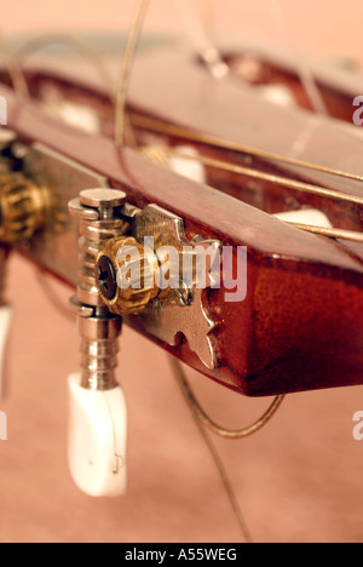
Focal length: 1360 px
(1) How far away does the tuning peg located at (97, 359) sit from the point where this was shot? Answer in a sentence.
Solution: Along the camera's viewing axis, the tuning peg located at (97, 359) is 185 millimeters out.
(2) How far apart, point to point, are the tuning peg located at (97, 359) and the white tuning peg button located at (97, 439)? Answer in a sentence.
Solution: The Euclidean distance from the tuning peg located at (97, 359) to the white tuning peg button located at (97, 439) measures 11 millimeters.
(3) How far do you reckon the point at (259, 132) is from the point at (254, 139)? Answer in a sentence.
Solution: The real-world distance between the point at (259, 132) and the point at (254, 139) is approximately 3 millimeters.
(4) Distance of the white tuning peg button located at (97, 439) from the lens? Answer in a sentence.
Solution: From the viewpoint of this photo, the white tuning peg button located at (97, 439) is 183 millimeters away.
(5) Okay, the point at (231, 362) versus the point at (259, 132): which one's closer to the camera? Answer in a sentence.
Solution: Of the point at (259, 132) and the point at (231, 362), the one nearer the lens is the point at (231, 362).
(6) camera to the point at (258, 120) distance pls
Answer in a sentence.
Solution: The camera sees the point at (258, 120) at a depth of 214 millimeters.
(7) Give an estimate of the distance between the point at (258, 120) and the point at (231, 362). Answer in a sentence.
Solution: The estimated distance from the point at (231, 362) to the point at (258, 120) is 64 millimeters.
